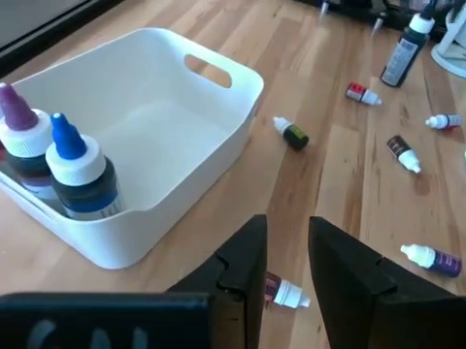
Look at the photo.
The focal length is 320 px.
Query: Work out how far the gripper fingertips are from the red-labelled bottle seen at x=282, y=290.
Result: The straight-line distance between the gripper tips and the red-labelled bottle seen at x=282, y=290 is 13.5 centimetres.
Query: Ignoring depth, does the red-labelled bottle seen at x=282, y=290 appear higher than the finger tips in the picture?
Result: No.
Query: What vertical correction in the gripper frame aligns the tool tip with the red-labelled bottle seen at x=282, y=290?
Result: The TCP, moving up or down in the gripper's own frame to center on the red-labelled bottle seen at x=282, y=290, needs to go 10.0 centimetres down.
